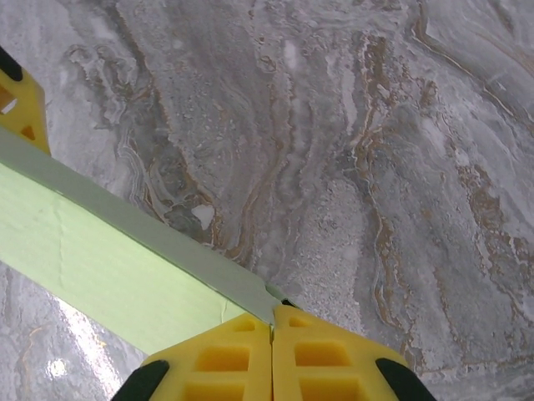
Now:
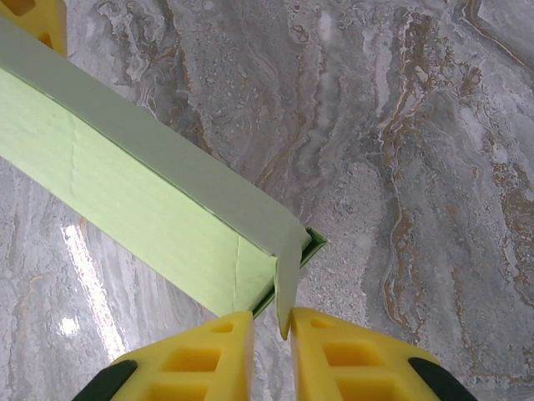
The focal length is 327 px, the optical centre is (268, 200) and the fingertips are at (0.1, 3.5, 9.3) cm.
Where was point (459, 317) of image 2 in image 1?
[445, 313]
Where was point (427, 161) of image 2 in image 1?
[399, 171]
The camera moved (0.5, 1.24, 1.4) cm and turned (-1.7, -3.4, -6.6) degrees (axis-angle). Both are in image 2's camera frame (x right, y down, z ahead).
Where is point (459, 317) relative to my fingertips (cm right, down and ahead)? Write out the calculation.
Same point in image 1: (445, 313)
Lens distortion: small
Without the rotation = (445, 313) rotated by (1.7, 3.4, 6.6) degrees = (455, 327)
Shift in y = 327 - 317 = 10 px
Pixels from centre = 327 - 200 = 127 px
Depth = (focal length × move down - pixels from centre × move ahead) / shift = (327 × 1.24 - 127 × 1.4) / 10 = (405.48 - 177.8) / 10 = 227.68 / 10 = 22.8 cm
Right of the camera ≈ 13.5 cm
Down from the camera ≈ 8.2 cm
From the fingertips = (right, down, depth) - fingertips = (13.5, 8.2, 22.8) - (0.1, 3.5, 9.3) = (13.4, 4.7, 13.5) cm
If I closed now, would that point be between the fingertips? no
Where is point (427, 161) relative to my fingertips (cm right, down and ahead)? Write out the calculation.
Same point in image 1: (399, 171)
Lens distortion: small
Without the rotation = (399, 171) rotated by (1.7, 3.4, 6.6) degrees = (426, 177)
Shift in y = 177 - 161 = 16 px
Pixels from centre = 177 - 200 = -23 px
Depth = (focal length × move down - pixels from centre × move ahead) / shift = (327 × 1.24 - (-23) × 1.4) / 16 = (405.48 - (-32.2)) / 16 = 437.68 / 16 = 27.4 cm
Right of the camera = (x - centre x) × depth / focal length = (427 - 268) × 27.4 / 327 = 13.3 cm
Down from the camera = (y - centre y) × depth / focal length = (161 - 200) × 27.4 / 327 = -3.3 cm
From the fingertips = (right, down, depth) - fingertips = (13.3, -3.3, 27.4) - (0.1, 3.5, 9.3) = (13.2, -6.8, 18.1) cm
If I closed now, would that point be between the fingertips? no
